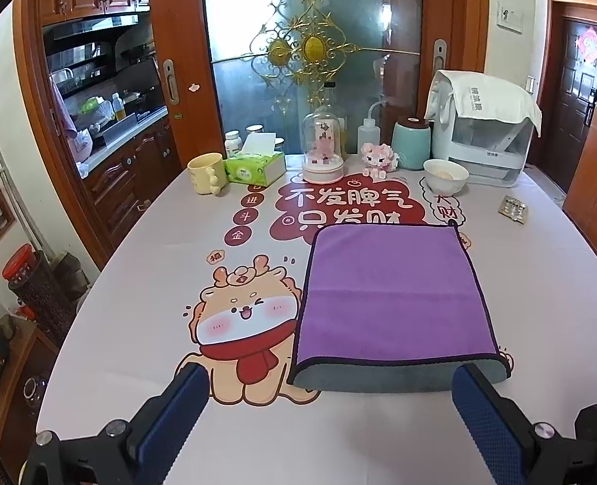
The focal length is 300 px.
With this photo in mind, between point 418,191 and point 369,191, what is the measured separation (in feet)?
0.402

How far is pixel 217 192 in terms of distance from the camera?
72.4 centimetres

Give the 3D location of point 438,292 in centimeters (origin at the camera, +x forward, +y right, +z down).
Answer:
(43.2, 22.3, 7.5)

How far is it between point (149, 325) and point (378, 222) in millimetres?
476

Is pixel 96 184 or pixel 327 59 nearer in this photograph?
pixel 327 59

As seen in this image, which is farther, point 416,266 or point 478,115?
point 478,115

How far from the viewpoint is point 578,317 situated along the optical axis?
34.6cm

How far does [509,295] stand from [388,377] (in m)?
0.279

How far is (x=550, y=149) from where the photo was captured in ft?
7.603

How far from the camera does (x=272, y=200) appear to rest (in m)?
0.695

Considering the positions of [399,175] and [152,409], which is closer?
[152,409]

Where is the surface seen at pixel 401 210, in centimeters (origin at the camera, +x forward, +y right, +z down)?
(62.3, 22.2, -7.4)

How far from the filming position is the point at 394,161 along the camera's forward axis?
737mm

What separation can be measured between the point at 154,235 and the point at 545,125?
3.734m

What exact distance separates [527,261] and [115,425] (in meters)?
0.652

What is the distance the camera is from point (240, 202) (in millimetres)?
706

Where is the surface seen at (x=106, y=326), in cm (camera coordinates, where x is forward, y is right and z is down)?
(44.5, -35.4, 13.7)

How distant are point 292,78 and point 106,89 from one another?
1.913 metres

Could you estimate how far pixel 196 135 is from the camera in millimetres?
920

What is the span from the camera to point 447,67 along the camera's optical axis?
26.57 inches

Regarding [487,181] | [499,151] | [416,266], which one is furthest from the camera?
[487,181]

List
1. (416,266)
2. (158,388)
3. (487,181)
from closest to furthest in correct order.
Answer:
(158,388) < (416,266) < (487,181)

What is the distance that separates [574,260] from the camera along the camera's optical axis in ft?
1.488
